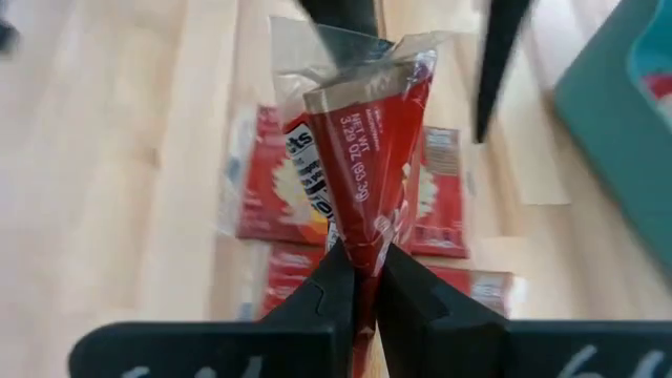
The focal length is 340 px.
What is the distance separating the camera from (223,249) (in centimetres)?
23.5

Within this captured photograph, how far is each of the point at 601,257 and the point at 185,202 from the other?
313mm

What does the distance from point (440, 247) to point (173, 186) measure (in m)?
0.196

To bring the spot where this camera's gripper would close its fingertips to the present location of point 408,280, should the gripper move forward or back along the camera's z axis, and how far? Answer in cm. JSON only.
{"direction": "back", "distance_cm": 3.4}

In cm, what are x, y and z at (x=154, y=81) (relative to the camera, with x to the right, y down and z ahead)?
(-14.7, -9.0, 28.1)

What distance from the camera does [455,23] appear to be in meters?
0.336

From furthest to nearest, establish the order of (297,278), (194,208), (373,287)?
(194,208) → (297,278) → (373,287)

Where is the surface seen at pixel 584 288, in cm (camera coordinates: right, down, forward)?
(18.4, 7.2, 24.7)

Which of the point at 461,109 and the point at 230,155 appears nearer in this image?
the point at 230,155

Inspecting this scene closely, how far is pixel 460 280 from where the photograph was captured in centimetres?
22.3

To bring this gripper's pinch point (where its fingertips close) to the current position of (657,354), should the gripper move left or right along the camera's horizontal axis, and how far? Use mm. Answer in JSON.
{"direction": "right", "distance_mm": 24}

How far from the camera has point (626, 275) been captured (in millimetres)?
253

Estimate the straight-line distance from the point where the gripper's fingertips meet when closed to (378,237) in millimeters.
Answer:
27

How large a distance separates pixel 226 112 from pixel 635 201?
1.062 ft

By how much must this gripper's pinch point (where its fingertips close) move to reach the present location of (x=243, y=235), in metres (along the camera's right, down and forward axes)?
(-0.070, 0.012, 0.118)

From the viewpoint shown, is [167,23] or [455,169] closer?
[455,169]

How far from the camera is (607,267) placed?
10.03 inches

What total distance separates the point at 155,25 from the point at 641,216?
429mm

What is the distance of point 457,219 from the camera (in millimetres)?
247

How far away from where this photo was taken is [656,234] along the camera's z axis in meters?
0.249

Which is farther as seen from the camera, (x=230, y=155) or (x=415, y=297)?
(x=230, y=155)

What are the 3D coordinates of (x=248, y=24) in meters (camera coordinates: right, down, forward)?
(-0.078, -0.153, 0.313)

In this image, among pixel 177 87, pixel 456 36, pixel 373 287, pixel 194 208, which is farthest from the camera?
pixel 456 36

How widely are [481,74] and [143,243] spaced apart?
226mm

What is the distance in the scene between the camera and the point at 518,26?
111 mm

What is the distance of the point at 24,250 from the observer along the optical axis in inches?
8.76

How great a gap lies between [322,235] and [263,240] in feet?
0.132
